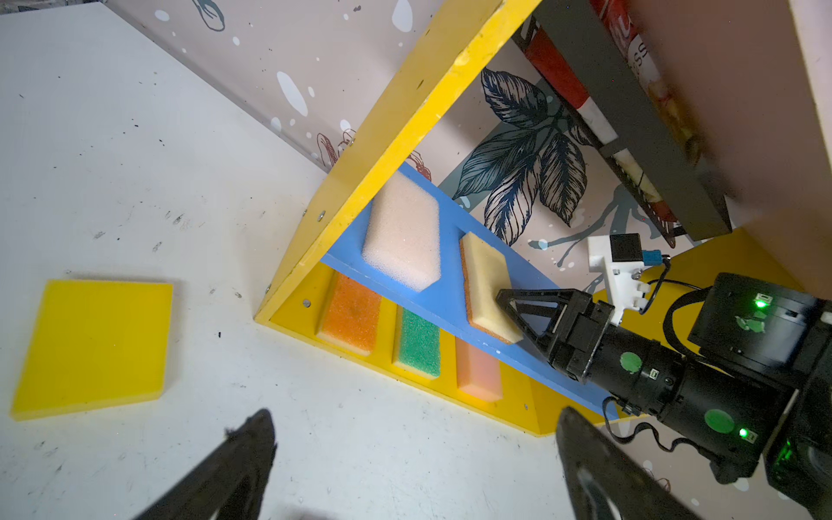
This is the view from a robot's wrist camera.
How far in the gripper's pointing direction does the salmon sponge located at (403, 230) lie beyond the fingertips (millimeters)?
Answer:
Around 189 mm forward.
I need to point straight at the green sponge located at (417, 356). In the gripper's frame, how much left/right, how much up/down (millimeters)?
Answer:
To center the green sponge located at (417, 356) on the tool axis, the gripper moves 8 mm to the right and 203 mm down.
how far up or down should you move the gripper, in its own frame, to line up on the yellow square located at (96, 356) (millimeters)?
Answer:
The gripper should go 69 mm down.
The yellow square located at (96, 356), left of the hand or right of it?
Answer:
I'm going with left.
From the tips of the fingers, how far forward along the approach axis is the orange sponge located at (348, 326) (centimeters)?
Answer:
I'd say 21.2 cm.
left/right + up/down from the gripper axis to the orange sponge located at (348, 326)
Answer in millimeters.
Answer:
You'd move 74 mm to the left and 138 mm down.
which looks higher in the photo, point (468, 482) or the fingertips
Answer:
The fingertips are higher in the photo.
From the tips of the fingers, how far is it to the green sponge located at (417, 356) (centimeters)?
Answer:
Estimated at 30.7 cm.
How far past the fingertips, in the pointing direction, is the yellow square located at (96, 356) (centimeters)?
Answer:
9.9 cm along the approach axis.
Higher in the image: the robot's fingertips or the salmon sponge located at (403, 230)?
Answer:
In the image, the salmon sponge located at (403, 230) appears higher than the robot's fingertips.
